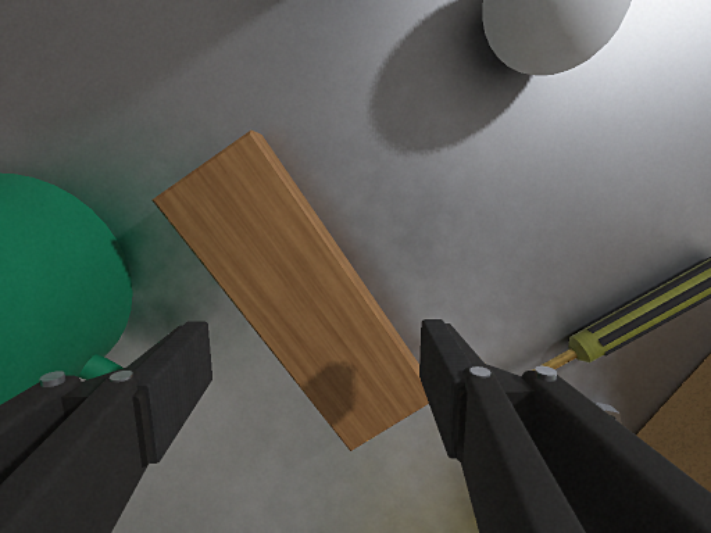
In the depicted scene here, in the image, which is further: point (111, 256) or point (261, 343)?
point (261, 343)

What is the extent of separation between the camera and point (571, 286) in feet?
0.605

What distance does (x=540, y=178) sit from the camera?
0.172m

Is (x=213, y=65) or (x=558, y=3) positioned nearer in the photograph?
(x=558, y=3)

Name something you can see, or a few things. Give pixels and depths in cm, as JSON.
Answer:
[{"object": "block", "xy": [296, 288], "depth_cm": 15.1}, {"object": "screwdriver", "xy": [639, 317], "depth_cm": 17.6}, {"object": "ball", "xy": [550, 31], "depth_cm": 12.3}]

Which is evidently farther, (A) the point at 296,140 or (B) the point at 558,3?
(A) the point at 296,140

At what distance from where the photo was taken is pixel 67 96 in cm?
15.4

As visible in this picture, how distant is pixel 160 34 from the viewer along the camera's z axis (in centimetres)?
15.0

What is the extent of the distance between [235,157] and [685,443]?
0.226 metres

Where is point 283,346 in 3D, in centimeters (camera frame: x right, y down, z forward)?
(-2.7, 3.1, 15.6)

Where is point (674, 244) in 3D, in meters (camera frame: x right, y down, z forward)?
(0.142, -0.010, 0.182)

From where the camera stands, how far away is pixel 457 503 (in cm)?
20.9

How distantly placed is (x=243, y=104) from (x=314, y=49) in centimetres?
3.4

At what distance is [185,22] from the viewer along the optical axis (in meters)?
0.150

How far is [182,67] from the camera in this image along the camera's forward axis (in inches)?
6.05

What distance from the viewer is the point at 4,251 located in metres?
0.114

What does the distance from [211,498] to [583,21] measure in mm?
244

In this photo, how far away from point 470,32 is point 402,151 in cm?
5.1
